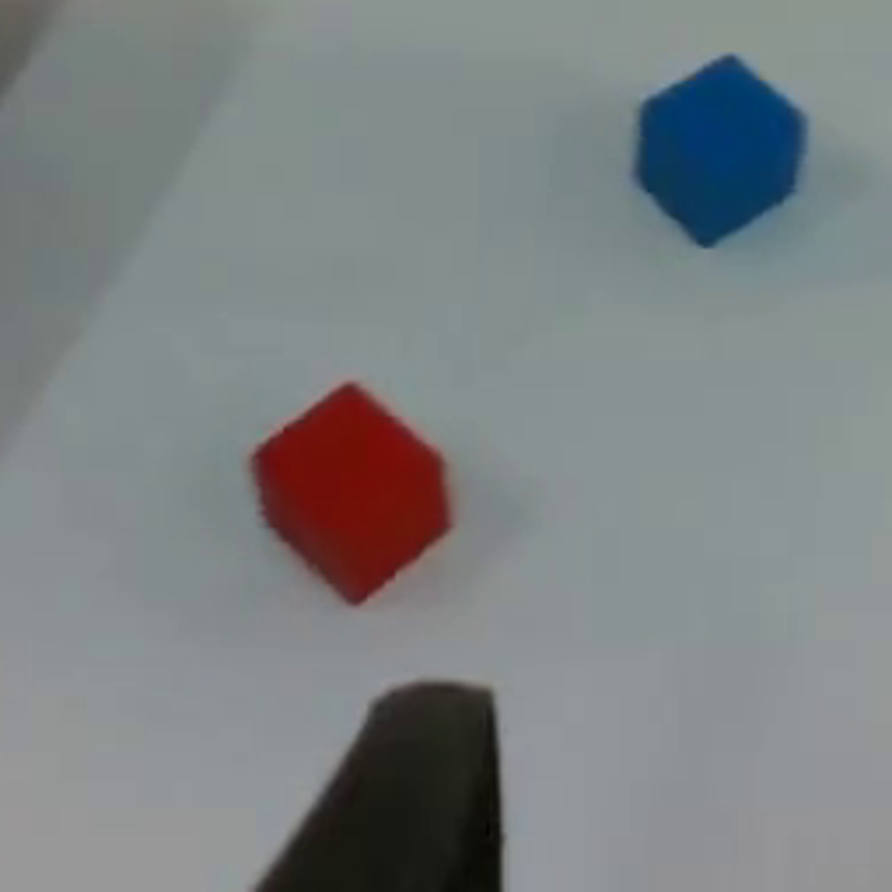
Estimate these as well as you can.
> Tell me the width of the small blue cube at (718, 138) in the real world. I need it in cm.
approx. 3.9 cm
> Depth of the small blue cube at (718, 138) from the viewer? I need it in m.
approx. 0.492 m
